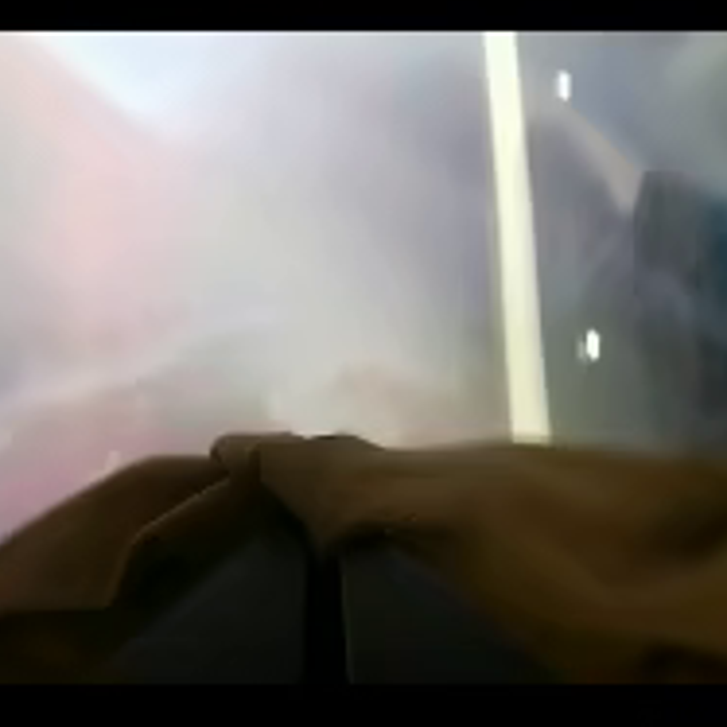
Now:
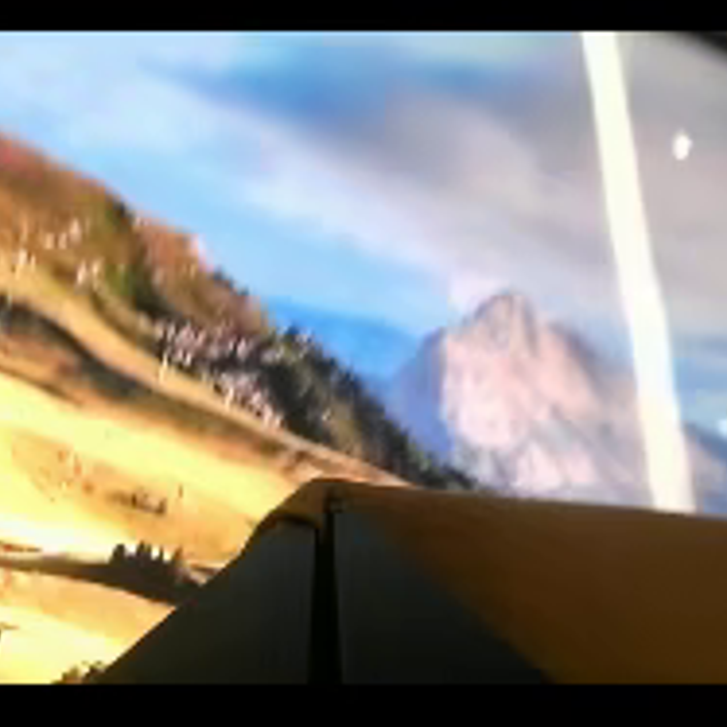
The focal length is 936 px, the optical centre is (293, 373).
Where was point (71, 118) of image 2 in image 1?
out of view
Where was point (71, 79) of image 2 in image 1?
out of view
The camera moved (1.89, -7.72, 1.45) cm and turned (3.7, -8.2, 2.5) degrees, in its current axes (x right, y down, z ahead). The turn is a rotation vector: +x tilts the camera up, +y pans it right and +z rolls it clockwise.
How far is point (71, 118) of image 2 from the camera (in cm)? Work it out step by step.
In image 1: out of view, so can't triangulate
Depth by eye ≈ 47.6 cm
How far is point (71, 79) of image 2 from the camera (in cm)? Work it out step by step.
In image 1: out of view, so can't triangulate
Depth by eye ≈ 48.7 cm
